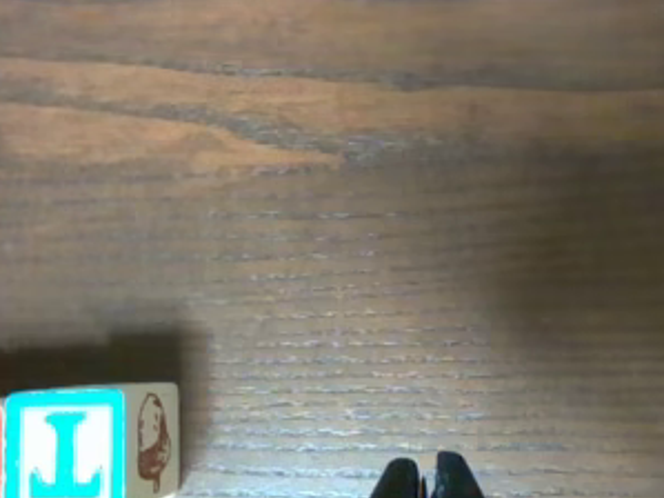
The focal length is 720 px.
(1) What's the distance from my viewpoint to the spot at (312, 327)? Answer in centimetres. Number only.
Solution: 19.4
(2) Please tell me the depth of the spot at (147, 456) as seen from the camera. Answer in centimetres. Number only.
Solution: 17.9
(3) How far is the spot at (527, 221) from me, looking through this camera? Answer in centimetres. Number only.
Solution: 18.5
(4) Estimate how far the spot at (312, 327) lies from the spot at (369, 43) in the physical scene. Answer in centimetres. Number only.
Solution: 8.0
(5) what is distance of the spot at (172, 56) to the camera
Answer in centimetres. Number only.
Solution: 21.4
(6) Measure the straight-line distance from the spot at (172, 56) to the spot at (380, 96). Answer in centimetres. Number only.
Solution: 6.3
